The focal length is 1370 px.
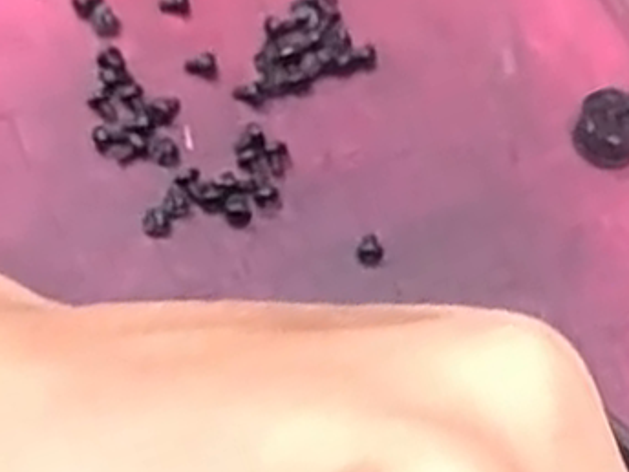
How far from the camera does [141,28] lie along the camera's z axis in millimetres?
296

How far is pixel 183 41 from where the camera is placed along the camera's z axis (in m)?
0.29

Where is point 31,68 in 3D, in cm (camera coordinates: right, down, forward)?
(-5.7, -3.4, 29.1)

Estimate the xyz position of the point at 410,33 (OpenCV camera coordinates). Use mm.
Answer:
(21, -43, 297)

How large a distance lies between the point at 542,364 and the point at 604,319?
5.47 inches

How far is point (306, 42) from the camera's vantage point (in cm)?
29.5

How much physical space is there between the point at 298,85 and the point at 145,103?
0.104ft

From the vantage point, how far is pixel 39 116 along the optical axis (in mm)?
283

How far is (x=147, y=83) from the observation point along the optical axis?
0.29 m

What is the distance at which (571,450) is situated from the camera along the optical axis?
13.1 cm

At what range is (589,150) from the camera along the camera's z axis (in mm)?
285

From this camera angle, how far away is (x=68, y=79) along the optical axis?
0.950 ft

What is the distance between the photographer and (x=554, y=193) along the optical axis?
0.922 feet

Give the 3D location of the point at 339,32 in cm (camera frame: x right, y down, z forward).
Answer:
(0.6, -4.3, 29.6)

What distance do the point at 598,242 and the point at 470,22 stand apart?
0.191 feet
